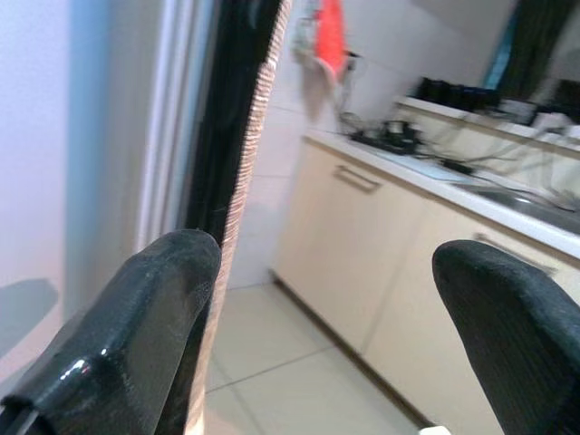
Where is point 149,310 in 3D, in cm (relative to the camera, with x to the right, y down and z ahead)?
(-2.5, 1.6, 6.4)

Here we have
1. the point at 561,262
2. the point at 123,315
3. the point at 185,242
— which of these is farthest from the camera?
the point at 561,262

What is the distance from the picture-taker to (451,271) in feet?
0.31

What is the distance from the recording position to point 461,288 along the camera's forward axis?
0.294ft

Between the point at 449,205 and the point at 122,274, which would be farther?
the point at 449,205

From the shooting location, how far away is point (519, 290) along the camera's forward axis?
7.0 centimetres

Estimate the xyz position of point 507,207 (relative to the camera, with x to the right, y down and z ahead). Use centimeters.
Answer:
(50.8, -2.3, 87.7)

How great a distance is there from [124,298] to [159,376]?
1.7cm

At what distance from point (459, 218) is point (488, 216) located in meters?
0.06

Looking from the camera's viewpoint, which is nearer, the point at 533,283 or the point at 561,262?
the point at 533,283

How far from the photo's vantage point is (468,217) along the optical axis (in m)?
0.89

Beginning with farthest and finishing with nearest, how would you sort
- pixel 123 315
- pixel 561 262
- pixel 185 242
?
pixel 561 262 → pixel 185 242 → pixel 123 315

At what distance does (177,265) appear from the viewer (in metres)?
0.08

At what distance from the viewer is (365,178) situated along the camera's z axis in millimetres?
1055

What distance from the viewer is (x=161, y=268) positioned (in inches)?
2.84

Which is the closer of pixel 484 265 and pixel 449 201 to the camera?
pixel 484 265

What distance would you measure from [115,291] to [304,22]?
1062 millimetres

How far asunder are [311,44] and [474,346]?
3.308 ft

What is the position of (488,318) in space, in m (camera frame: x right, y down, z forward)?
(0.041, 0.021, 0.079)

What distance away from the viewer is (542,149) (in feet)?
3.48

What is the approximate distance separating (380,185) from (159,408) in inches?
39.30

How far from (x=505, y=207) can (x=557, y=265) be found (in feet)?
0.53

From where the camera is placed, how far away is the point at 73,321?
60mm
